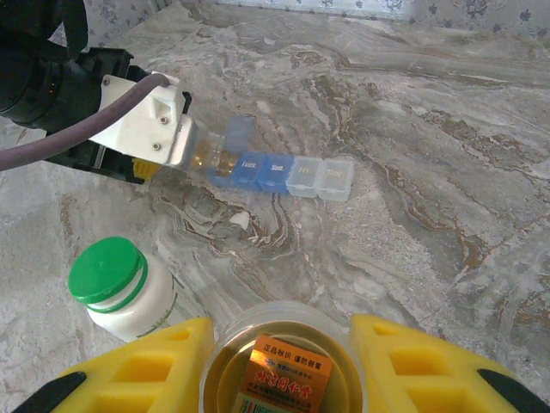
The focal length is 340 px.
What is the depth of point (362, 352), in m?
0.07
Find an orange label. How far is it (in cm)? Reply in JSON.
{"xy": [285, 379], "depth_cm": 7.3}
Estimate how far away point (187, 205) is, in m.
0.35
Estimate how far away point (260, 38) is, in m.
0.56
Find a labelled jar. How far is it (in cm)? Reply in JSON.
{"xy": [131, 294], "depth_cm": 18.1}
